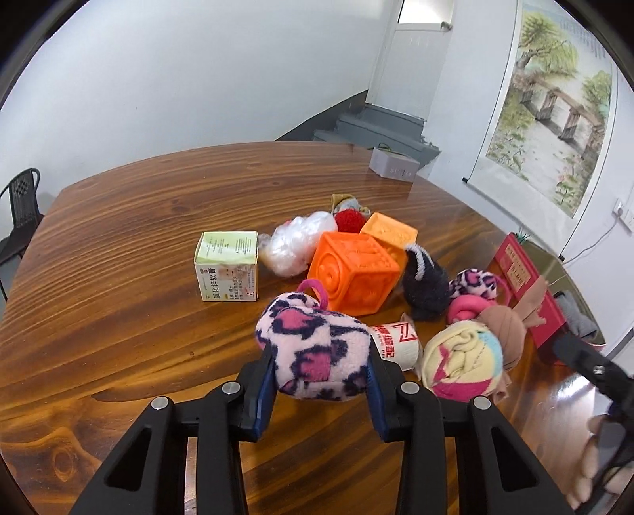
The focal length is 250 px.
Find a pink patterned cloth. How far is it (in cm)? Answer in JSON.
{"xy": [320, 347], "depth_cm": 9.4}
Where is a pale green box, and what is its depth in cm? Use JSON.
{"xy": [225, 258], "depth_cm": 17.9}
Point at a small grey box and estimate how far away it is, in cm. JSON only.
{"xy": [390, 165], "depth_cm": 53.3}
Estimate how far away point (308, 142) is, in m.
0.691
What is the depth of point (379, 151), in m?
0.542
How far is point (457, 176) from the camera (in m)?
1.305
